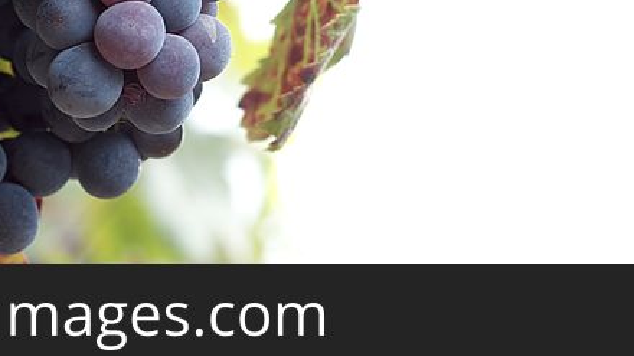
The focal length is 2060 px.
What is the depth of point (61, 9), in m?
0.384
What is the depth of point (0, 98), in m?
0.430
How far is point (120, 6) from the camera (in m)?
0.381
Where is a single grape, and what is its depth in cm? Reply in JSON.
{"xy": [82, 82], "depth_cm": 38.0}
